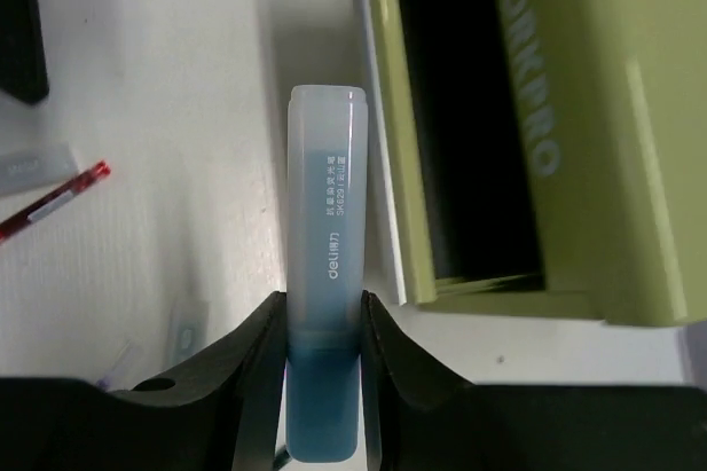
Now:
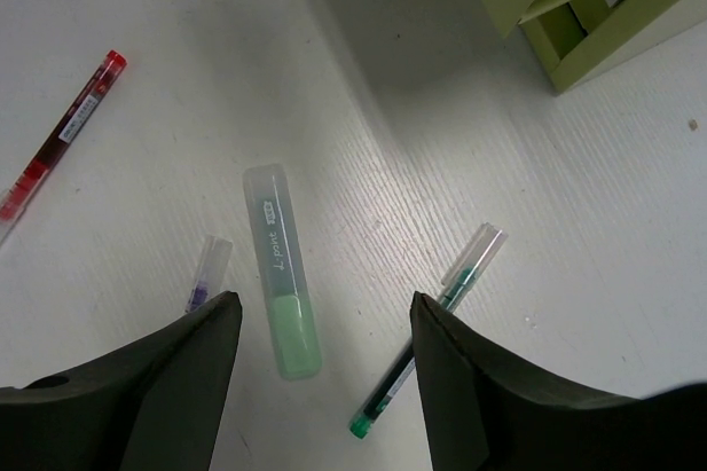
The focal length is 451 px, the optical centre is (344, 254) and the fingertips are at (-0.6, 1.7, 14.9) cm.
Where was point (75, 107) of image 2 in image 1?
[52, 196]
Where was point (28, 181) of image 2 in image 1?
out of view
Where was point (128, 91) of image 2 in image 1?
[107, 195]
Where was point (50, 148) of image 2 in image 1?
[15, 223]
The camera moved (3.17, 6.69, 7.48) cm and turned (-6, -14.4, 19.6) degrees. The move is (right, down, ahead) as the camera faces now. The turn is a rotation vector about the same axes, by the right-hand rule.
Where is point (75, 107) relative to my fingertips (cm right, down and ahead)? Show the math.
Match in image 1: (52, 196)
Lens distortion: small
Corrected for the turn = (52, 196) rotated by (6, 14.4, -19.6) degrees = (180, 231)
Shift in y = 231 - 107 = 124 px
Pixels from centre = 231 - 254 = -23 px
Depth = (focal length × move down - pixels from centre × move ahead) / shift = (451 × 6.69 - (-23) × 7.48) / 124 = (3017.19 - (-172.04)) / 124 = 3189.23 / 124 = 25.7 cm
Right of the camera ≈ -15.6 cm
Down from the camera ≈ -8.5 cm
Offset = (right, down, depth) - fingertips = (-15.6, -8.5, 25.7) - (-0.6, 1.7, 14.9) = (-15.0, -10.2, 10.8) cm
Would closing now pinch that exact spot? no
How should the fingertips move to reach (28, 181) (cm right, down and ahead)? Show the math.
Match in image 1: out of view, so can't triangulate
Estimated depth ≈ 24.7 cm
Right of the camera ≈ -17.6 cm
Down from the camera ≈ -4.1 cm
Offset = (right, down, depth) - fingertips = (-17.6, -4.1, 24.7) - (-0.6, 1.7, 14.9) = (-17.0, -5.8, 9.8) cm
Would closing now pinch that exact spot? no
